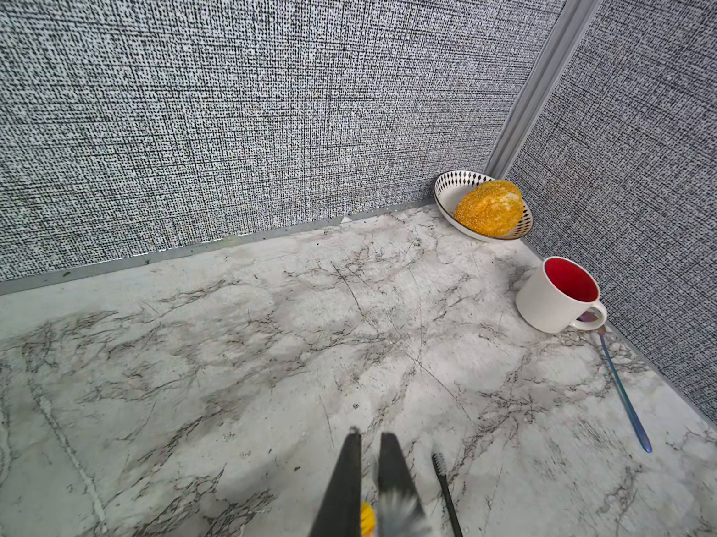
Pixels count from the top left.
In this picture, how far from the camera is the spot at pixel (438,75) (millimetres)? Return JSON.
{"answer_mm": 501}
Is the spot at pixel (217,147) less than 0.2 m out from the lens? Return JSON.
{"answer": false}
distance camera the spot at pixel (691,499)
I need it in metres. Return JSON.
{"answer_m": 0.343}
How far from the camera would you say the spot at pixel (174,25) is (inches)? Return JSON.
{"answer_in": 12.7}
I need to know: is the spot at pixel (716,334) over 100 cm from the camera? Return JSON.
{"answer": false}
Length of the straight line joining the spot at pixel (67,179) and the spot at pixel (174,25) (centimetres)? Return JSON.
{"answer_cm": 20.5}
